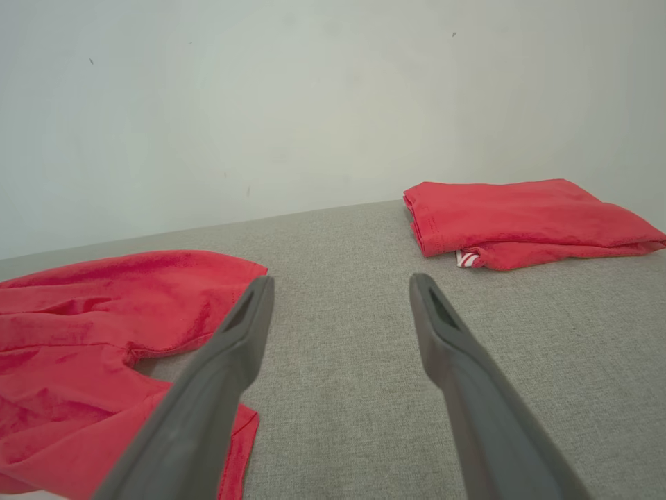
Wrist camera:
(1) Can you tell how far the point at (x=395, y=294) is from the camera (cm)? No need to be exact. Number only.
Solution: 28
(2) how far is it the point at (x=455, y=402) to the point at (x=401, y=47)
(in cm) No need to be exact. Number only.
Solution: 61
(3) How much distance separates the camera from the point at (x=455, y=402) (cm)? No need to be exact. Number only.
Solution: 7
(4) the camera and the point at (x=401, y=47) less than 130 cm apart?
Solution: Yes
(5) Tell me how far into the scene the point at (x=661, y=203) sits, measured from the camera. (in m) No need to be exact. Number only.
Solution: 0.66
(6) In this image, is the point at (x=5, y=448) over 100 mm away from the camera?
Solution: Yes
